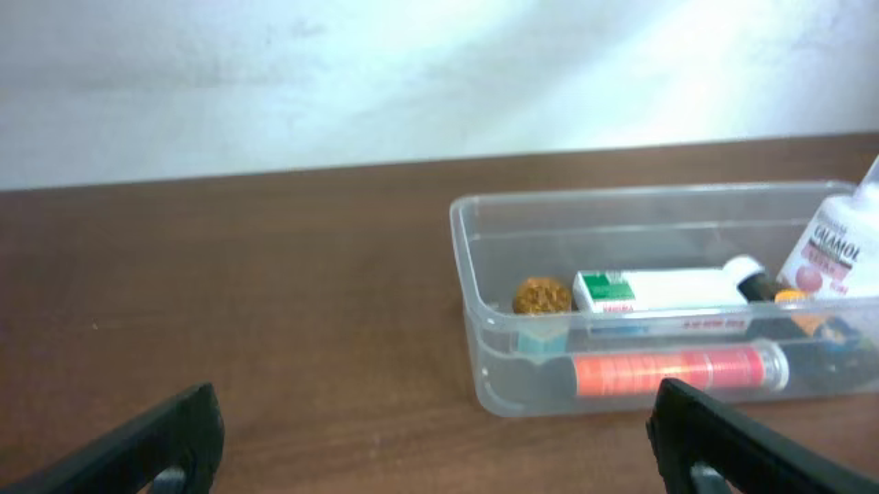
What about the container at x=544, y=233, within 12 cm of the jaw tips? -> no
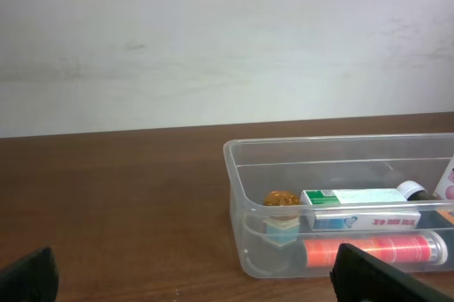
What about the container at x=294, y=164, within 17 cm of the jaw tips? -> no
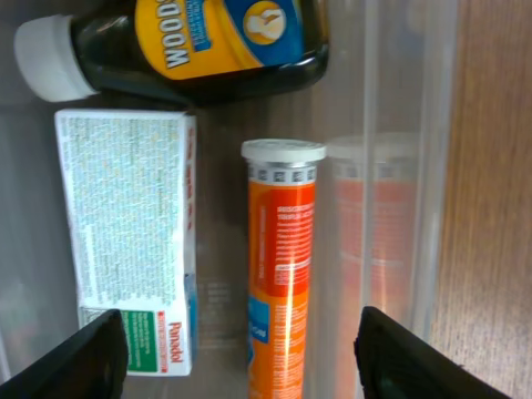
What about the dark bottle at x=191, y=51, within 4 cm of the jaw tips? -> no
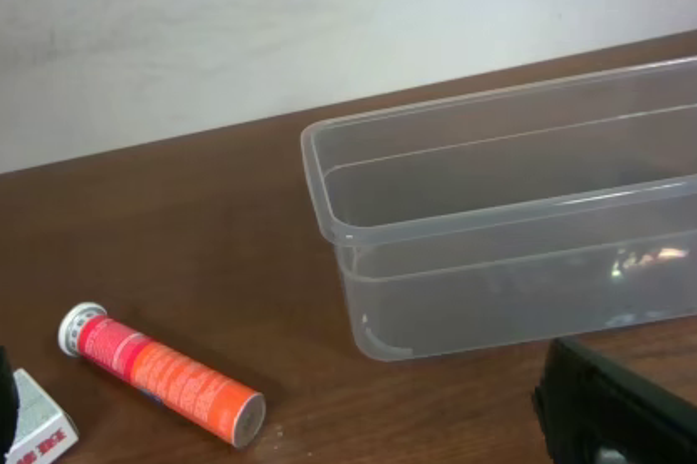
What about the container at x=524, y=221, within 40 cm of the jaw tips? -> yes
